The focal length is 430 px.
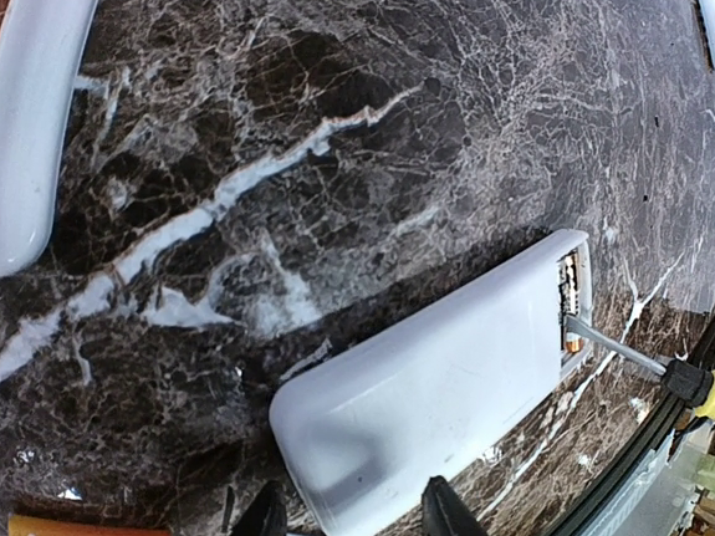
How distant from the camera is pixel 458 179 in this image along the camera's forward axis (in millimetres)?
126

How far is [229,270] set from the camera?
0.310 feet

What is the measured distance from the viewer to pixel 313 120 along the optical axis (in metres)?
0.100

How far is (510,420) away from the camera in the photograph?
12.8cm

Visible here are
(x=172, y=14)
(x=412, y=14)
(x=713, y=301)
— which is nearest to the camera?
(x=172, y=14)

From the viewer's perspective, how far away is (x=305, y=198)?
102mm

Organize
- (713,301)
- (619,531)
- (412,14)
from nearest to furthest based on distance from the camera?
1. (412,14)
2. (619,531)
3. (713,301)

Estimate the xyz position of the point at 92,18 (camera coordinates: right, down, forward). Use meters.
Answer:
(-0.057, -0.054, 0.069)

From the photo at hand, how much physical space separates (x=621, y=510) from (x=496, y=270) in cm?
31.4

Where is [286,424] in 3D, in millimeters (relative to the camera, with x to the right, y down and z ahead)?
(-15, 34, 89)

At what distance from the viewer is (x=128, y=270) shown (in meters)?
0.082

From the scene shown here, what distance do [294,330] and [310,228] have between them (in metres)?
0.026

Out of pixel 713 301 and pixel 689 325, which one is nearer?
pixel 689 325

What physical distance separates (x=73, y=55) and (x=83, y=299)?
0.163ft

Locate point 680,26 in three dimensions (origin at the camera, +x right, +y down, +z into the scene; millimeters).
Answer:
(267, -198, 242)

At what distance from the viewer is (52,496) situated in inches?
2.99

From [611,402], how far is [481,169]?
182 mm

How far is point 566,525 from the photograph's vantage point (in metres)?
0.224

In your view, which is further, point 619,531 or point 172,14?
point 619,531

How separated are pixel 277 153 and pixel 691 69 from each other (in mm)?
369

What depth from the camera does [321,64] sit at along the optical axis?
0.098 m

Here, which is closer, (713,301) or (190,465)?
(190,465)

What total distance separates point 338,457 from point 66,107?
9.4cm
